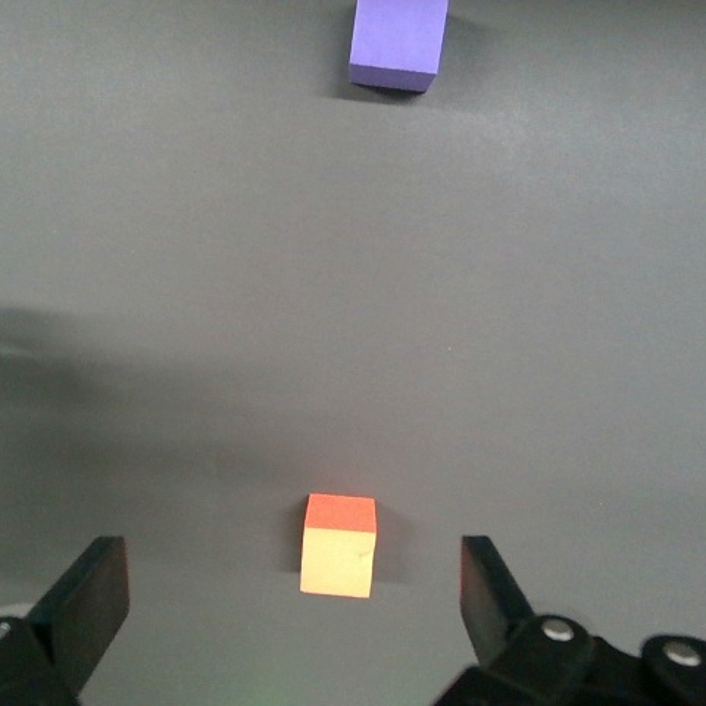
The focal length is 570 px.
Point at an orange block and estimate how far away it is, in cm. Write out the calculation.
Pixel: (337, 544)
Edges: (333, 594), (343, 495)
Size in the image = √((343 − 333)² + (594 − 495)²) = 100 px
True size ≈ 8.5 cm
Distance from the camera = focal length × true size / size in the image = 570 × 8.5 / 100 = 48.5 cm
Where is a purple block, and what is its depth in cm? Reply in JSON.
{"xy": [400, 41], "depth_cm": 38.6}
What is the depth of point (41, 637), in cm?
11.4
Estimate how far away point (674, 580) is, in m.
0.526
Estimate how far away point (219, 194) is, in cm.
47.2
